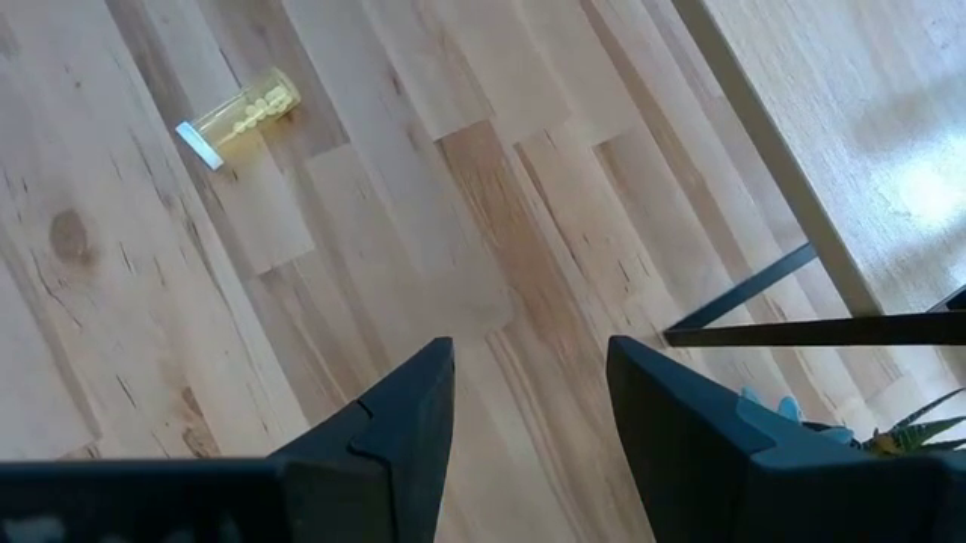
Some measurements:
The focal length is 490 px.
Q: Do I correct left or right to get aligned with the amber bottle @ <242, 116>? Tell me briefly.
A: Left for the amber bottle @ <242, 116>.
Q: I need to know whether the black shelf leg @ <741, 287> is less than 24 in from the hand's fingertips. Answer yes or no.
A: Yes.
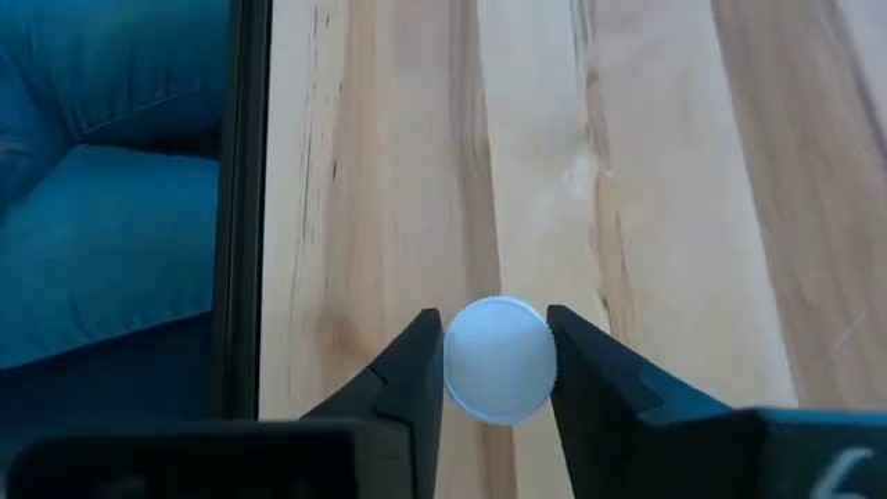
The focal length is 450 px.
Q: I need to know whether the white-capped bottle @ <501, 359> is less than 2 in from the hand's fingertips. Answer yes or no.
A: Yes.
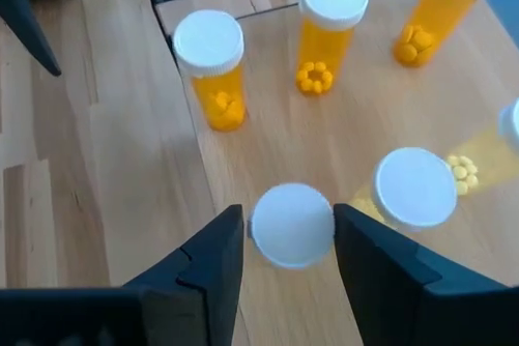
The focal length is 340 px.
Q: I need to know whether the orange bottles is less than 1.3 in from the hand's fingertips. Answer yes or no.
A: No.
